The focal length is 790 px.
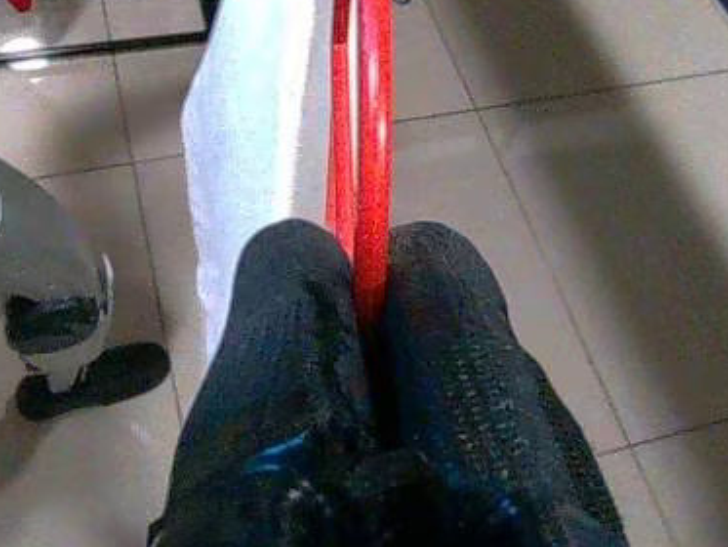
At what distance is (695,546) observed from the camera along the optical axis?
1014 millimetres

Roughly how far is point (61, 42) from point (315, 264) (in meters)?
1.261

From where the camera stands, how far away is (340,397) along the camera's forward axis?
6.5 centimetres

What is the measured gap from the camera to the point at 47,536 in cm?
87.6

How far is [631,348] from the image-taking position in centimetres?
111.7

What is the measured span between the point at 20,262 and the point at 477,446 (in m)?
0.560

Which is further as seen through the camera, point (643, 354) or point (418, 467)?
point (643, 354)

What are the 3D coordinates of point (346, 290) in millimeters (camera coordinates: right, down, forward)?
(-2, 2, 80)

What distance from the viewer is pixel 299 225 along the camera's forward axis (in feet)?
0.294

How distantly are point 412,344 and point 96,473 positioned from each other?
92.5 centimetres

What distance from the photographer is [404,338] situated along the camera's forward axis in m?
0.074

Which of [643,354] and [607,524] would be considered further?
[643,354]

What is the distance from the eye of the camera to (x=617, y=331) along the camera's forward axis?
112.7 centimetres

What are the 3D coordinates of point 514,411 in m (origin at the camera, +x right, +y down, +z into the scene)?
(0.012, 0.011, 0.065)

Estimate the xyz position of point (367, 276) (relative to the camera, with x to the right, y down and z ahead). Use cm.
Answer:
(0.0, 0.0, 8.0)

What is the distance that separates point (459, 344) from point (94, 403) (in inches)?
36.48

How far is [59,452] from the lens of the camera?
917mm

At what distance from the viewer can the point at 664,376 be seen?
1102mm

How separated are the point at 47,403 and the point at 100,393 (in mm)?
62

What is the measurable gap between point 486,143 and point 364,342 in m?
1.193
